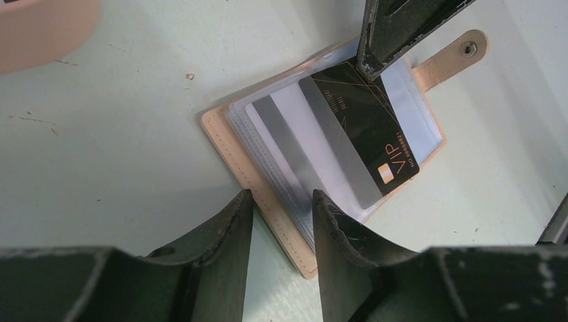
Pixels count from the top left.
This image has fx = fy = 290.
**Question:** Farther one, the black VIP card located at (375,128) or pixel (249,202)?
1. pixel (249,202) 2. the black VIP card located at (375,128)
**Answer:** 2

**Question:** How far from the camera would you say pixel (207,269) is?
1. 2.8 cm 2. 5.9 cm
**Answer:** 2

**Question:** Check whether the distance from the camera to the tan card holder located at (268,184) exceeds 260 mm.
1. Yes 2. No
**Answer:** 2

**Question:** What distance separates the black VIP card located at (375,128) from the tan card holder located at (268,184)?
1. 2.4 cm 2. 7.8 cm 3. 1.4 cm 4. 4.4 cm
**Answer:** 2

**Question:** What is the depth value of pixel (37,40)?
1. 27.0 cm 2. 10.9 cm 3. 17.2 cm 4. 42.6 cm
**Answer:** 2

